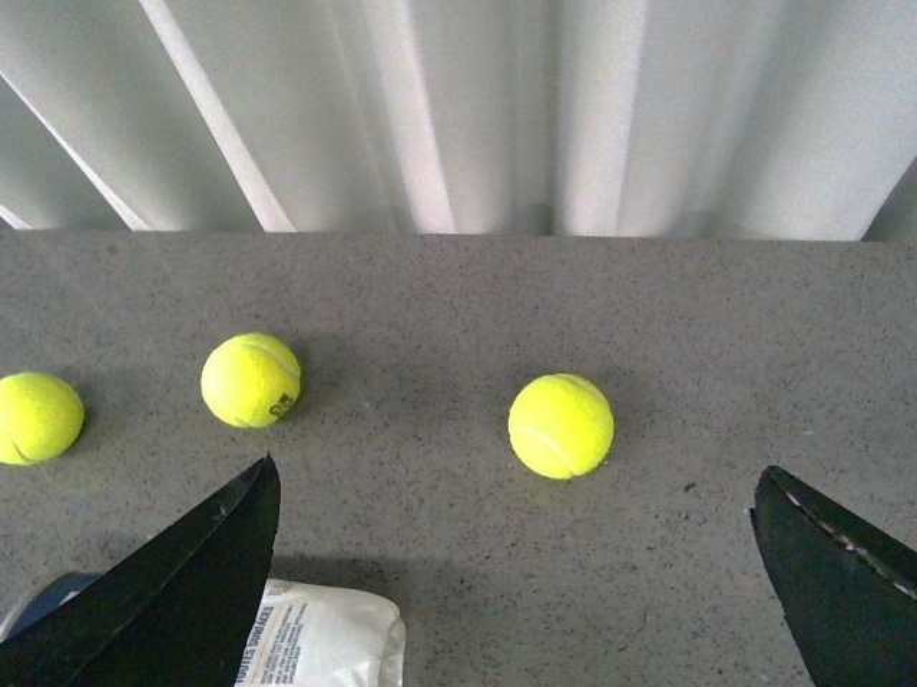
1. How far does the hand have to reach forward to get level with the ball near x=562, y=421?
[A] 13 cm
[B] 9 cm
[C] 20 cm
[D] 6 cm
C
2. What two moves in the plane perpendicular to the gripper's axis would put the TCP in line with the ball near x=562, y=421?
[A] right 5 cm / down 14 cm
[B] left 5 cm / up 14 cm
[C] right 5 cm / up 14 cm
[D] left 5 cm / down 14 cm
A
